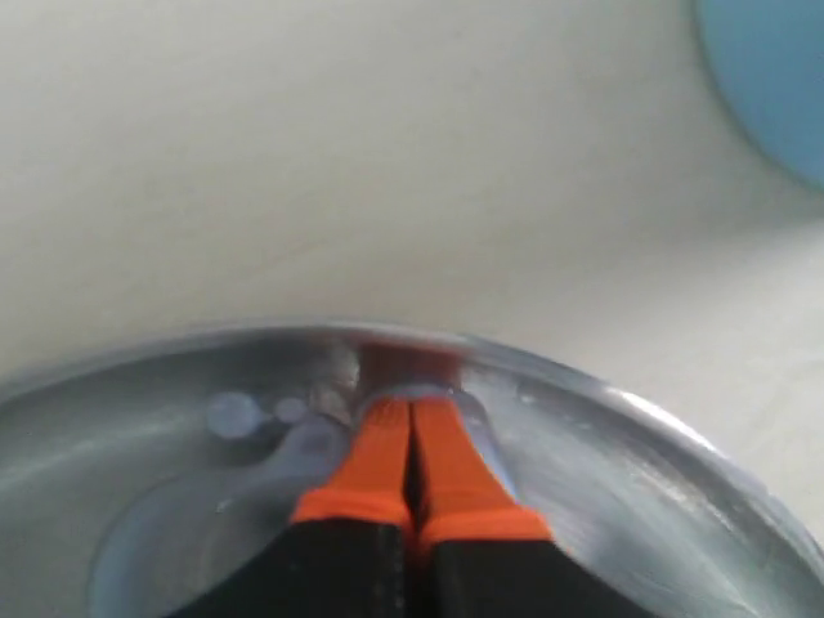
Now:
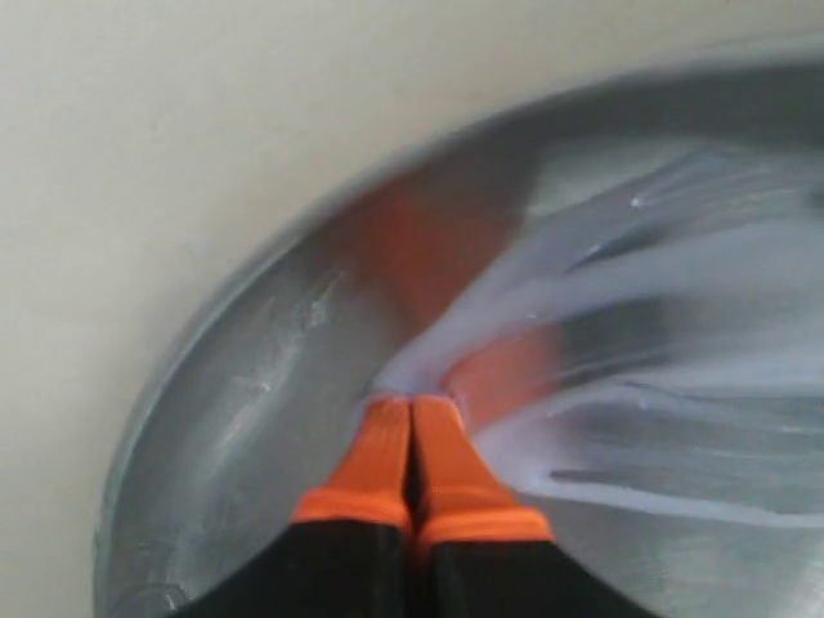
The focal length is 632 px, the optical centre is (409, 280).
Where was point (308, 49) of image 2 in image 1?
out of view
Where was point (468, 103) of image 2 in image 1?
[24, 350]
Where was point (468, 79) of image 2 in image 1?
[24, 329]
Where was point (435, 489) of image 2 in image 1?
on the gripper
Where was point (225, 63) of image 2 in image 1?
out of view
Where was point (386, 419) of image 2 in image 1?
moved
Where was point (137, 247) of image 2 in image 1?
out of view
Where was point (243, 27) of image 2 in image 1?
out of view
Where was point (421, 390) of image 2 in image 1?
moved
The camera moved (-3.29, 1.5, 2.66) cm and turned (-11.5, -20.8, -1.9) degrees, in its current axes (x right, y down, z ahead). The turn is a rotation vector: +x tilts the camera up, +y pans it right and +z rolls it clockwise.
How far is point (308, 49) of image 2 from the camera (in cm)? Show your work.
Same point in image 1: out of view, so can't triangulate
Depth by eye ≈ 10.8 cm
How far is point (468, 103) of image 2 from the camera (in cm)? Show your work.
Same point in image 1: (24, 350)
Lens distortion: small
With the camera's turn undone = (24, 350) rotated by (11.5, 20.8, 1.9) degrees = (292, 213)
Shift in x = 292 - 468 = -176 px
Pixels from centre = 292 - 409 = -117 px
Depth = (focal length * move right - pixels from centre * move ahead) / shift = (632 * (-3.29) - (-117) * 2.66) / (-176) = (-2079.28 - (-311.22)) / (-176) = -1768.06 / (-176) = 10.0 cm
